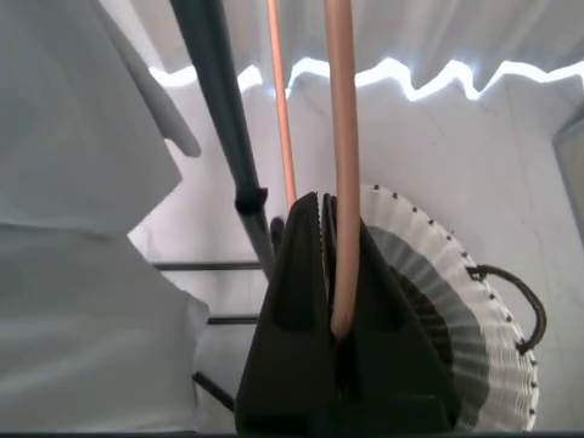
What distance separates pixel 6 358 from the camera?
0.29 m

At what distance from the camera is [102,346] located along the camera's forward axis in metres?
0.42

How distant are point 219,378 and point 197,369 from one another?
63mm

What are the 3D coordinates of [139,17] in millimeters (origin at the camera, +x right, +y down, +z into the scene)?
(-394, -519, 1004)

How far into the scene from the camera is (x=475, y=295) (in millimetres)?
678

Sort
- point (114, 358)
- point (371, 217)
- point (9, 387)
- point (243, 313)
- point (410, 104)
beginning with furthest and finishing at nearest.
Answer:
point (410, 104) > point (243, 313) > point (371, 217) > point (114, 358) > point (9, 387)

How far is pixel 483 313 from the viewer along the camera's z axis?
694 millimetres

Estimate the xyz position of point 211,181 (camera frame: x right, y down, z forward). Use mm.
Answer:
(-237, -108, 1151)

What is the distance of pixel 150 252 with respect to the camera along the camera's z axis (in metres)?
1.09

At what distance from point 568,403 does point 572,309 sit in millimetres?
236

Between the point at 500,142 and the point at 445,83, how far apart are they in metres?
0.25

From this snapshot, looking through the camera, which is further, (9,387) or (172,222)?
(172,222)

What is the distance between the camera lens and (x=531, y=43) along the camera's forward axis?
109.5cm

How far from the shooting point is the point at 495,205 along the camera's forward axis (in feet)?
3.70

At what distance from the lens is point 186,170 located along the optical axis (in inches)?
45.59

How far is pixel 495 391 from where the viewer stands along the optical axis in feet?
2.21

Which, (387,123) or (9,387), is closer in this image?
(9,387)

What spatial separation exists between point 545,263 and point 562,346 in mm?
218

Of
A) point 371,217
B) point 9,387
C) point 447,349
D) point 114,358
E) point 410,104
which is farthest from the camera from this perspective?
point 410,104

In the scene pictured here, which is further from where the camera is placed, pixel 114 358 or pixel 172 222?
pixel 172 222

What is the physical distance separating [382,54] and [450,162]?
37.6 centimetres

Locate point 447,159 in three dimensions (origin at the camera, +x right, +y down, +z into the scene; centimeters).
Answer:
(45.6, -17.4, 116.2)

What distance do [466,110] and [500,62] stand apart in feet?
0.51
